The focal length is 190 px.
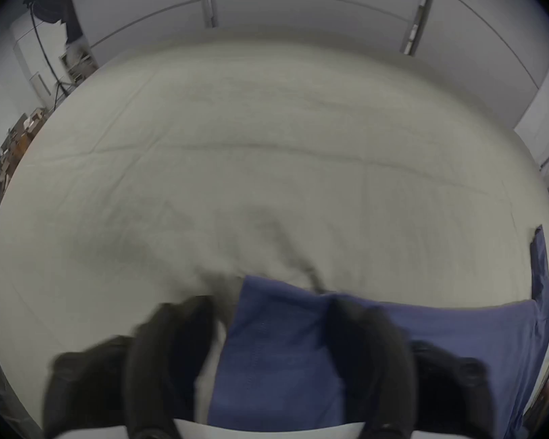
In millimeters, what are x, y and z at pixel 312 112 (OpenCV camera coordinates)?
(37, -104, 165)

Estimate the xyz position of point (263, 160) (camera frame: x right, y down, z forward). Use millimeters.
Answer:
(-8, -44, 139)

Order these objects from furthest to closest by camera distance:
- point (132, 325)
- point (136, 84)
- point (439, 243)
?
point (136, 84) → point (439, 243) → point (132, 325)

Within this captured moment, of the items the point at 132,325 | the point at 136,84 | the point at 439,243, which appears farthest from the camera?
the point at 136,84

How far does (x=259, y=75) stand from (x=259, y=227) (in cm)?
20.1

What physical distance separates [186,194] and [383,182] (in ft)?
0.492

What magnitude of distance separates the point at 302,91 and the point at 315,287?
0.197m

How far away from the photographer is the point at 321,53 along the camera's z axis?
247 millimetres

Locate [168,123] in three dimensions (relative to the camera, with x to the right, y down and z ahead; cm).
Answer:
(-10.7, -9.8, 15.9)

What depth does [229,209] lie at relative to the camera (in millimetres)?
123

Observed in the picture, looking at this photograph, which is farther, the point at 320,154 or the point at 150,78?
the point at 150,78

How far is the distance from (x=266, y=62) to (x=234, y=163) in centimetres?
20.2

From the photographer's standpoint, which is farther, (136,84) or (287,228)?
(136,84)

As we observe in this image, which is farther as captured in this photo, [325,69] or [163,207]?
[325,69]

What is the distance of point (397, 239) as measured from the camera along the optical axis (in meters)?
0.118

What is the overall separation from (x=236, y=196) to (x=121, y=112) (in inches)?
8.85

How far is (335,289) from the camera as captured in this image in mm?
105

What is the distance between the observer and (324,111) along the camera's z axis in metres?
0.166

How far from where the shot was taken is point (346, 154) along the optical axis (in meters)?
0.144

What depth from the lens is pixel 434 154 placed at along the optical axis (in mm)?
154

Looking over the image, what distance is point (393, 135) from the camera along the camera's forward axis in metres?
0.159

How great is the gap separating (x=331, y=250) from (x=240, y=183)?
0.076m

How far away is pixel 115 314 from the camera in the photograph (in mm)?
92
